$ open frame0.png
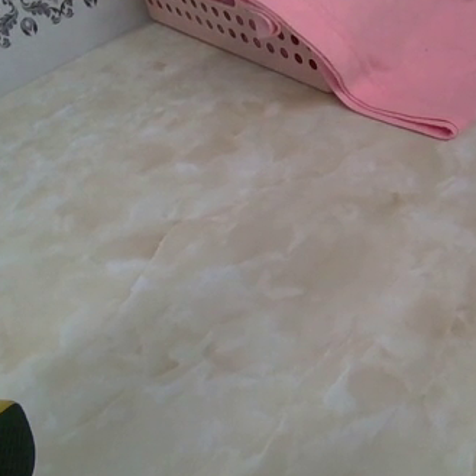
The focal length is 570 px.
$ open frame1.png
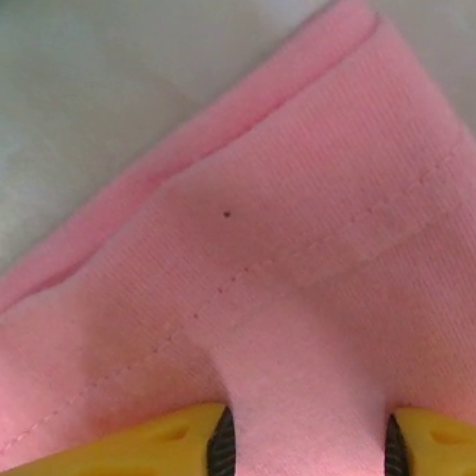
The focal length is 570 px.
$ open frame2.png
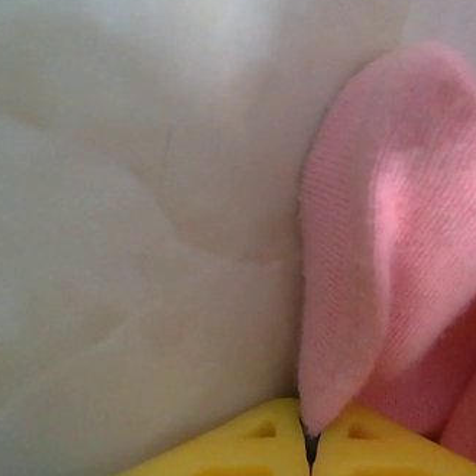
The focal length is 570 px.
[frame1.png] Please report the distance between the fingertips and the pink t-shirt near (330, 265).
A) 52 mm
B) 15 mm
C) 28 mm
C
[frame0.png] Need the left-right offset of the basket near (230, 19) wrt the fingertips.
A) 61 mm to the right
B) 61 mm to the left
B
